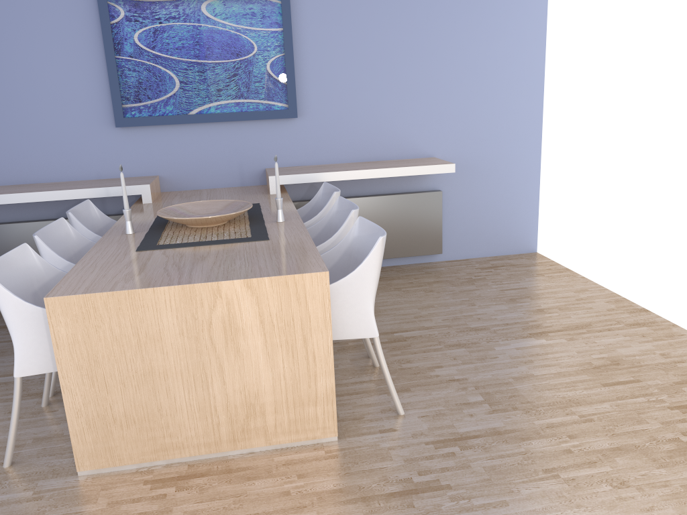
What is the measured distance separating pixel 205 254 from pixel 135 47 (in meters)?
2.15

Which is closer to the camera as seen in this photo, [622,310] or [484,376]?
[484,376]

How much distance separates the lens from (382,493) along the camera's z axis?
2.08 metres

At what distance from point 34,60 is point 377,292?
277 cm

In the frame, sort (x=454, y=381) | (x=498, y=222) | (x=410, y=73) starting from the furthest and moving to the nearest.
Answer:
(x=498, y=222), (x=410, y=73), (x=454, y=381)

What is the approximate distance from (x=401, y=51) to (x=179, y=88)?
1608mm

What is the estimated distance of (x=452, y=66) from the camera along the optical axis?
4.43m

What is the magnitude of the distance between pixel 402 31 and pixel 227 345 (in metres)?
2.99

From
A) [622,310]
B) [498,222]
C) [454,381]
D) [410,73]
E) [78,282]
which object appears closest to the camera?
[78,282]

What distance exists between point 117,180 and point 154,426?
2.33 metres

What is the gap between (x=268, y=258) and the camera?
7.96ft

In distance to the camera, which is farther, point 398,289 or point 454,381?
point 398,289

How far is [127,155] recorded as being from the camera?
13.8ft

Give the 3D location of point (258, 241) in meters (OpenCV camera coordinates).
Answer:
(-0.39, -0.08, 2.73)

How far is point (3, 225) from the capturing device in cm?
411

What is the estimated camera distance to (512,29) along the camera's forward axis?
4.44 metres

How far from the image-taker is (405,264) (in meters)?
4.77

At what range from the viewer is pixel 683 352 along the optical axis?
3035mm

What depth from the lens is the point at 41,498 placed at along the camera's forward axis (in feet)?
7.02

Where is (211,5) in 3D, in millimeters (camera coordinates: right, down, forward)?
(-883, -1688, 3986)

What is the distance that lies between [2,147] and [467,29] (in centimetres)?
339

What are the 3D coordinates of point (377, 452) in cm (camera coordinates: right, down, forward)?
(13, 76, 232)

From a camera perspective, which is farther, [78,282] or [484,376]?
[484,376]
